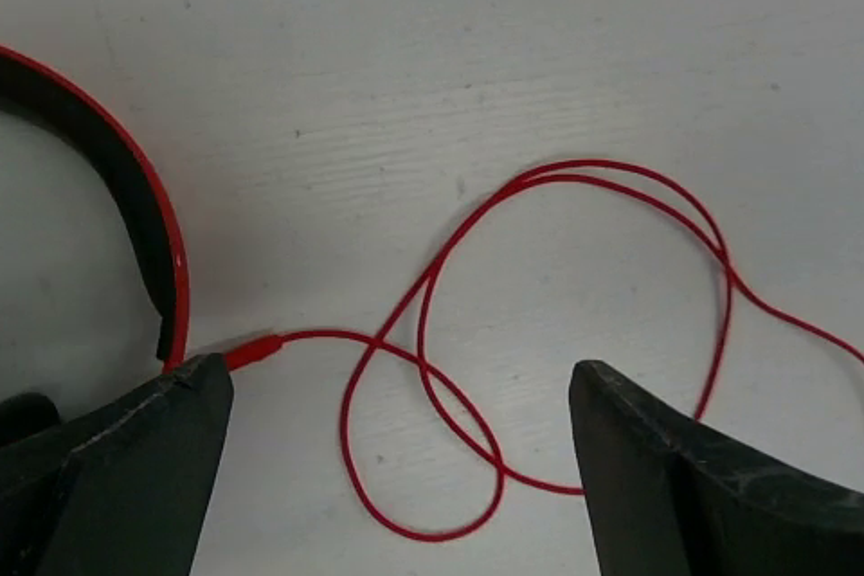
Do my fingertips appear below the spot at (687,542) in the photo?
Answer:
no
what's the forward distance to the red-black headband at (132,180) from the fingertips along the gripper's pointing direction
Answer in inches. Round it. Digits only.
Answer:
4
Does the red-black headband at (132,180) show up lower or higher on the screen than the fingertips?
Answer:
higher
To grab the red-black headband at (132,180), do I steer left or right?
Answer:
left
